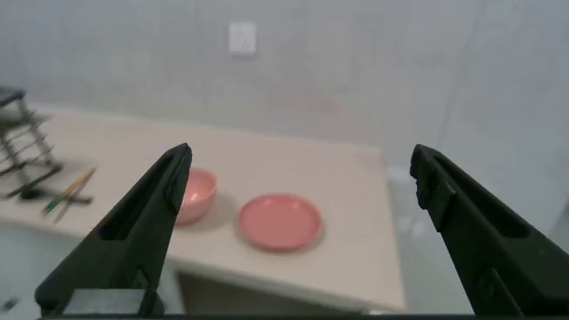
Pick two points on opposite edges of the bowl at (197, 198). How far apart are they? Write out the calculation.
True span ≈ 12.2 cm
Edge pixels: (191, 223), (206, 169)
Apparent span = √((206 − 191)² + (223 − 169)²) = 56 px
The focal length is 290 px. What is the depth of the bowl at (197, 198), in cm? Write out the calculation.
Depth = focal length × true span / apparent span = 290 × 12.2 / 56 = 63.2 cm
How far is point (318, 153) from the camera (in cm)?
89.0
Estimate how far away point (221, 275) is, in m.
0.494
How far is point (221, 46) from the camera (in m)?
0.920
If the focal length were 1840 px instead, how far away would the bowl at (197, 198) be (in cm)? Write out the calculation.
Depth = focal length × true span / apparent span = 1840 × 12.2 / 56 = 400.9 cm
